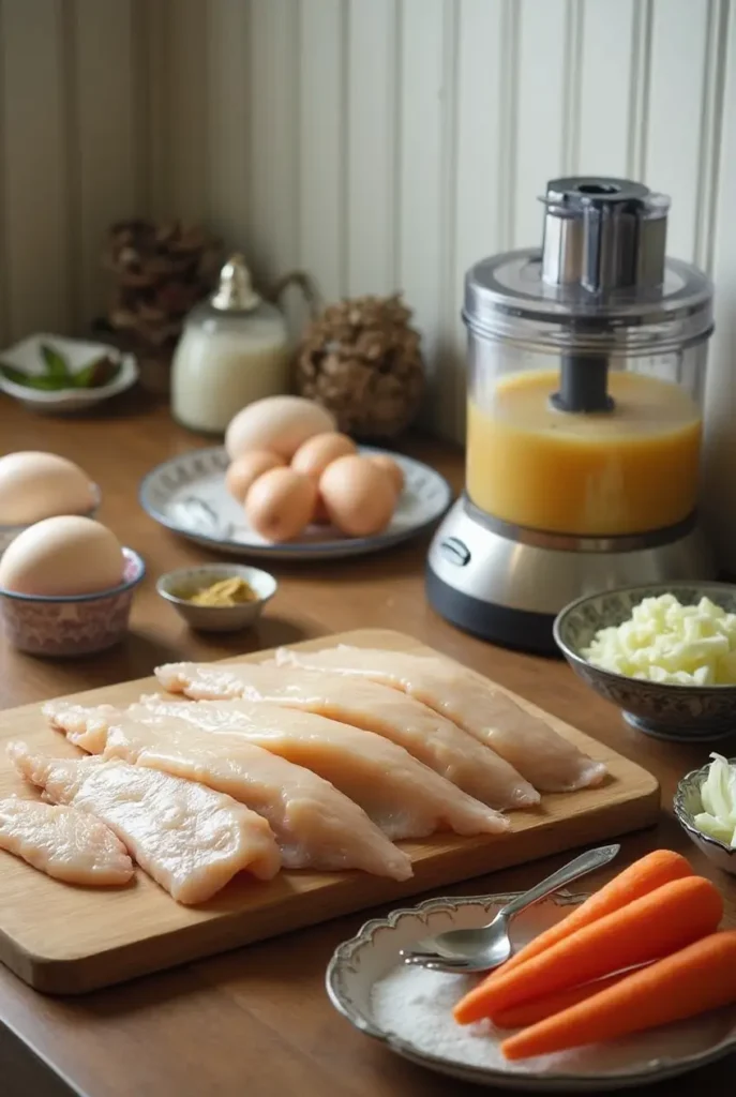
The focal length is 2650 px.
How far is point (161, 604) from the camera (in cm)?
191.0
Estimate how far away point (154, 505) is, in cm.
205.8
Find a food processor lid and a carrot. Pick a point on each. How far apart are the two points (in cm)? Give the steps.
Food processor lid: pixel (592, 274), depth ~ 177.4 cm
Carrot: pixel (603, 947), depth ~ 137.6 cm
Offset in the image plane ~ 39.2 cm
Depth offset = 177.4 - 137.6 = 39.8 cm
Distance = sqrt(offset in the image plane**2 + depth offset**2) = sqrt(39.2**2 + 39.8**2) = 55.9 cm
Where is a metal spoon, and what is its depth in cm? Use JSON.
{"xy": [496, 932], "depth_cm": 143.1}
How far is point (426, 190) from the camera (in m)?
2.189
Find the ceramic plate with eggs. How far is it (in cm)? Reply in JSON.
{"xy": [294, 489], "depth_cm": 197.4}
